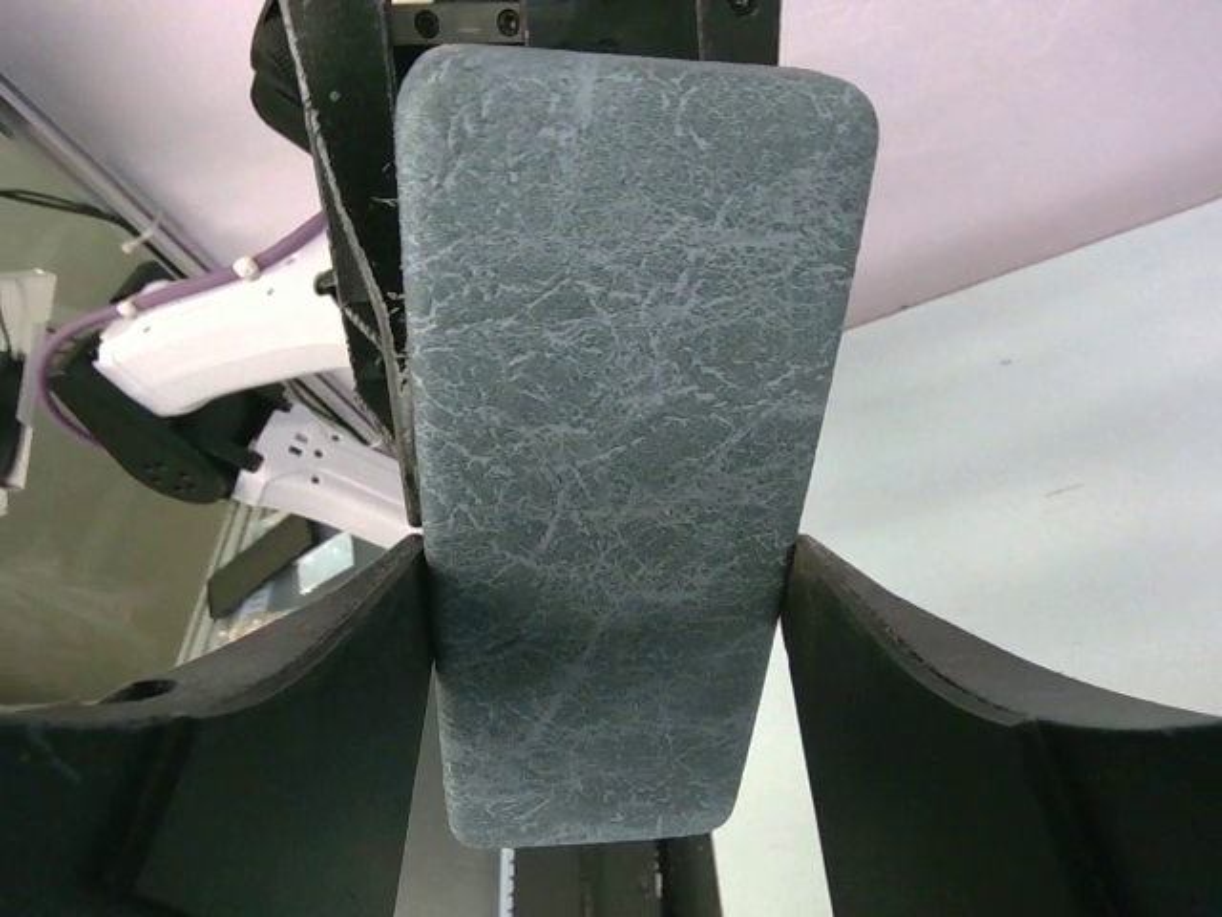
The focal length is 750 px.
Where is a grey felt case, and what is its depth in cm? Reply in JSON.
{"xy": [634, 230], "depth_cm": 10.5}
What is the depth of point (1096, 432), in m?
0.586
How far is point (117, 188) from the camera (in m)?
0.615
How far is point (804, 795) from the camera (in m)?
0.523
